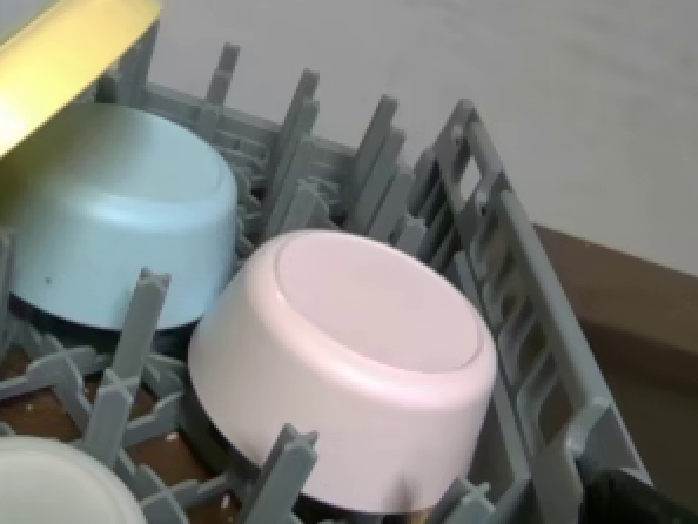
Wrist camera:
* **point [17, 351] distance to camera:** 30.9 centimeters
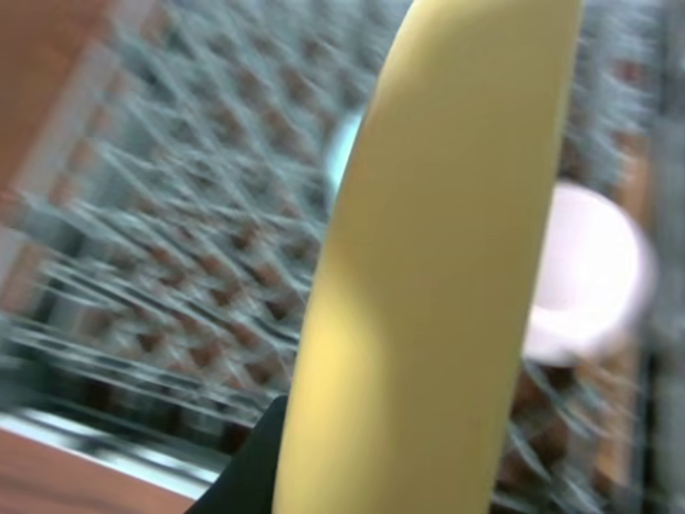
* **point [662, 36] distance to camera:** 38.1 centimeters
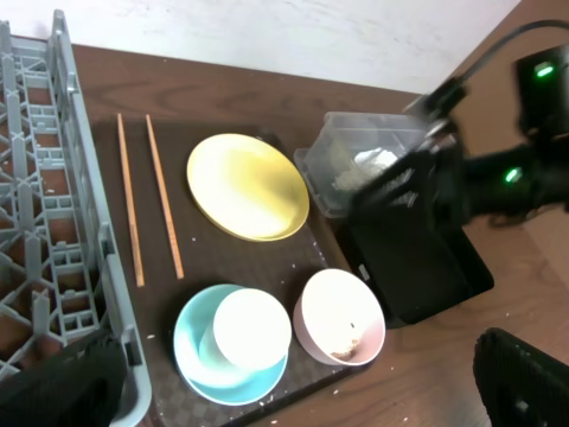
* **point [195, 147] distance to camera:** 55.9 centimeters
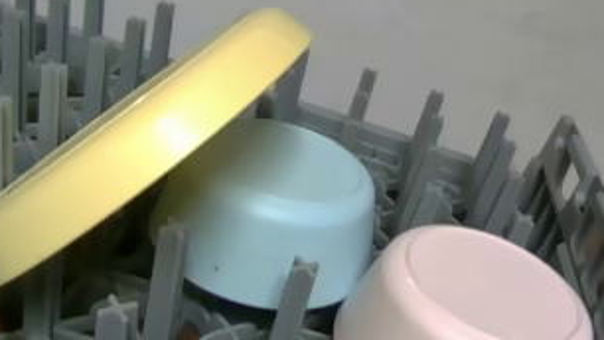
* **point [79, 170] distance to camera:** 21.5 centimeters
